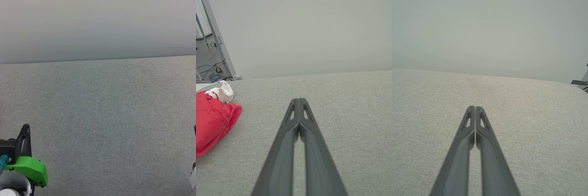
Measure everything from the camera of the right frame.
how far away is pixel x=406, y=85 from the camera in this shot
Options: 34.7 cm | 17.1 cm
34.7 cm

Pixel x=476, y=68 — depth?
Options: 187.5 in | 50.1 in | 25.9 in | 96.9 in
25.9 in

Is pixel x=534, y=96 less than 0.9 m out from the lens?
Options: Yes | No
Yes

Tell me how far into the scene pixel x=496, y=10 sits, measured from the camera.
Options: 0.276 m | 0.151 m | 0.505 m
0.505 m

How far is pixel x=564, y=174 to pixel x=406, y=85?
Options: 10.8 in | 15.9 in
15.9 in

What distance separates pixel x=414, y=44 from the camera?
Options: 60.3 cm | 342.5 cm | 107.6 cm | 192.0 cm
60.3 cm

